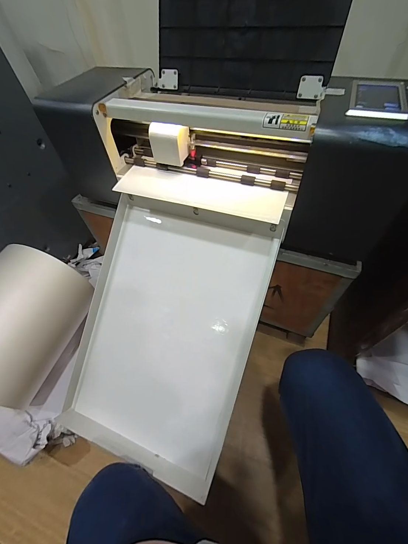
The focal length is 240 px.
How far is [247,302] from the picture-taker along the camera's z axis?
18.69 inches

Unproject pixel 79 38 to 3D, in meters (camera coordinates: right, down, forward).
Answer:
(-0.400, -0.746, 0.782)

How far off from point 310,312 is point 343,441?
0.304 m

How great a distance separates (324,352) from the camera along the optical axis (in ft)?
1.430

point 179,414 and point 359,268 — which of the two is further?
point 179,414

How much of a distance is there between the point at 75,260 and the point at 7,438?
1.895 ft

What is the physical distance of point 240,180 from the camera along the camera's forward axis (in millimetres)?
446

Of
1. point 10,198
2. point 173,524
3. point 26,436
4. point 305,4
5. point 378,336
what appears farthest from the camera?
point 10,198

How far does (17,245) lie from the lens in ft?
2.091

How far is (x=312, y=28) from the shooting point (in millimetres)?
430

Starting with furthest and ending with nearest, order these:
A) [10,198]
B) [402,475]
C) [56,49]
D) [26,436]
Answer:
[56,49]
[10,198]
[26,436]
[402,475]

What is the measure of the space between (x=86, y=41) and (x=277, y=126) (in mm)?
843

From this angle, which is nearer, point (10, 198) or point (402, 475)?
point (402, 475)

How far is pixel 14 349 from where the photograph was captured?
0.573m

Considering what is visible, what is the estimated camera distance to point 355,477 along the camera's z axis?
341 millimetres

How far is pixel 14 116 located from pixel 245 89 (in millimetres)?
639

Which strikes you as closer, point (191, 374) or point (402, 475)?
point (402, 475)

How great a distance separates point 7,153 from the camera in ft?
2.257

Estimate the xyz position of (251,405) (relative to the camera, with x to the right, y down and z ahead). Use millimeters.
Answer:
(136, 387, 707)

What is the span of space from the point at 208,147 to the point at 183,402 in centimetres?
51.5

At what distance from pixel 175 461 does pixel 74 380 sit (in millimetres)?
280

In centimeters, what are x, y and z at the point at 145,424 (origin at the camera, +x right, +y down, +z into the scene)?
(-12.6, 33.0, 52.6)

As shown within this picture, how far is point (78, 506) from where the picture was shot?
383 millimetres
